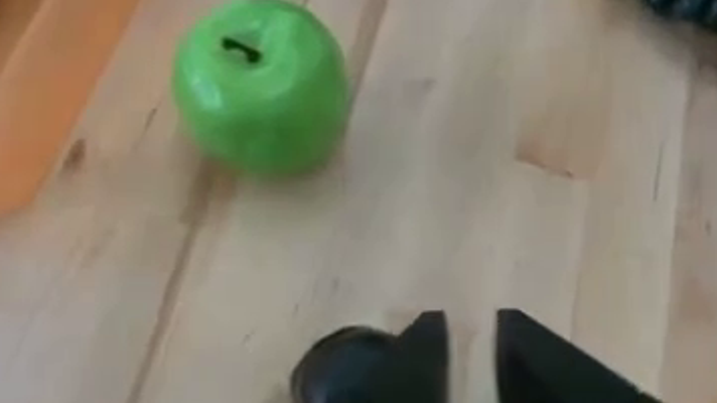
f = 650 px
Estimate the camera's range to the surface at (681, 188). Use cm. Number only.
33.2
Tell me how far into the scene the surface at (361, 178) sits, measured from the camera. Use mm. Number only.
335
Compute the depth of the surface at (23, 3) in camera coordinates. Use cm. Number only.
37.6
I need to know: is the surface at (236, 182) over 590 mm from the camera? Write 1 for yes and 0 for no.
0
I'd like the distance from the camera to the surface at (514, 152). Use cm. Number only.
34.1
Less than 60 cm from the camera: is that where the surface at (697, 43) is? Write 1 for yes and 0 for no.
1
